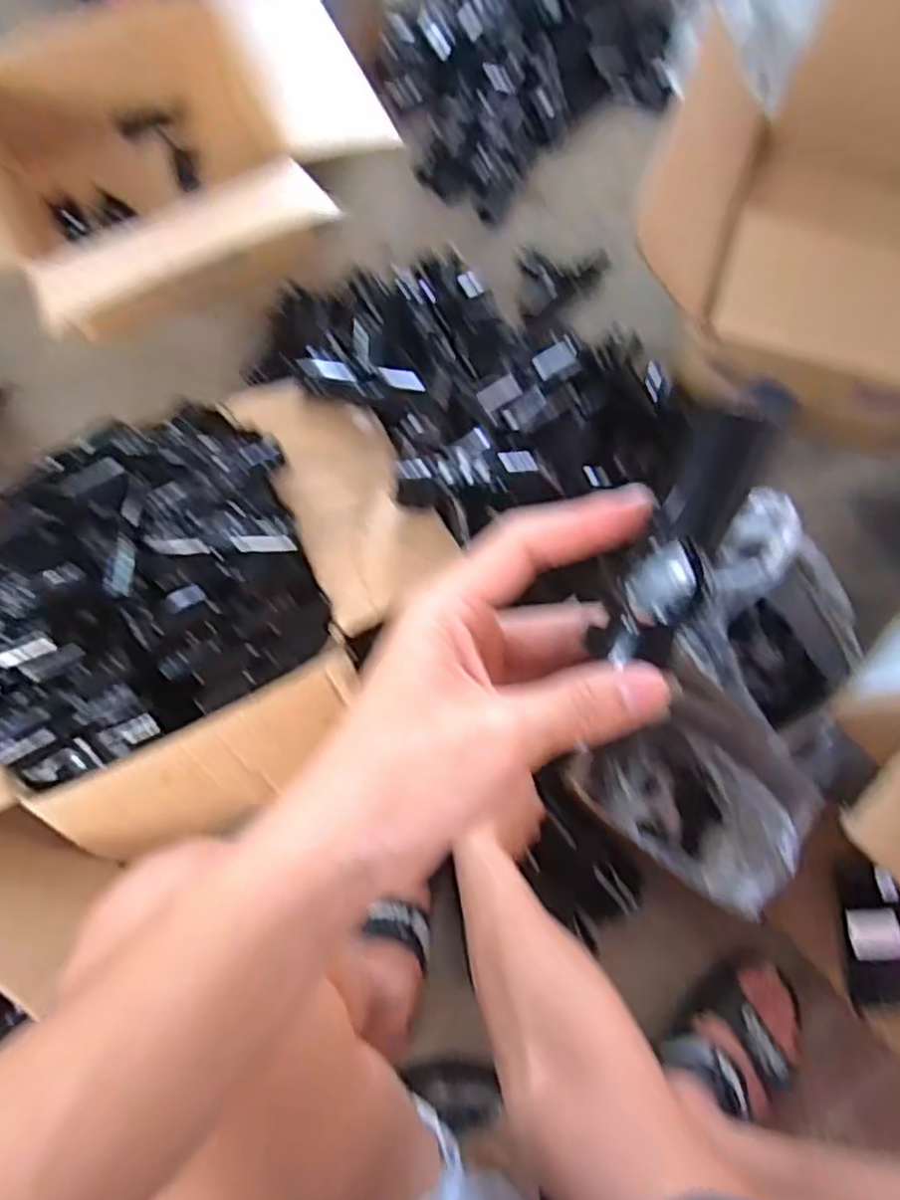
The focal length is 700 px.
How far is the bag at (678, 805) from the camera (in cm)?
70.8
